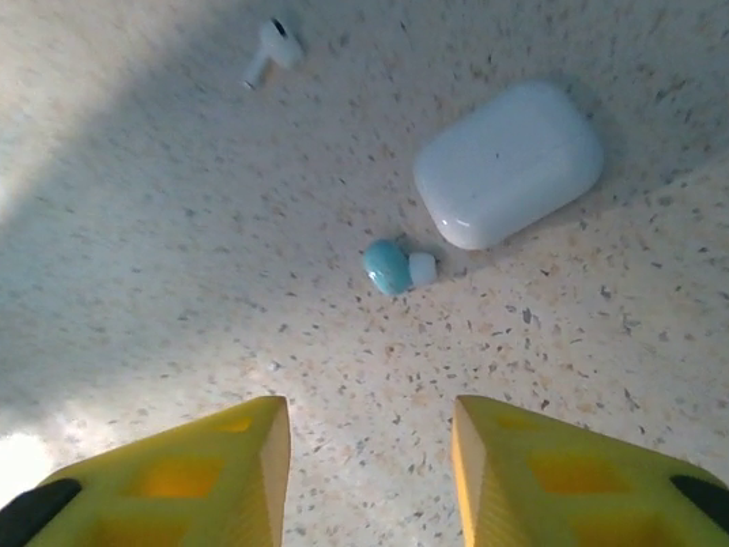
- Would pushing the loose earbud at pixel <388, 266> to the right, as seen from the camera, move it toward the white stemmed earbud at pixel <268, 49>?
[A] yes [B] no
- B
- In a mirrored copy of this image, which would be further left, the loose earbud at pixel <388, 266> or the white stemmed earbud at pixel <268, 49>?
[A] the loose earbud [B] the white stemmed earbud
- A
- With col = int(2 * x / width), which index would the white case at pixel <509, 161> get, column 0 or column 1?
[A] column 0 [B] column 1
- B
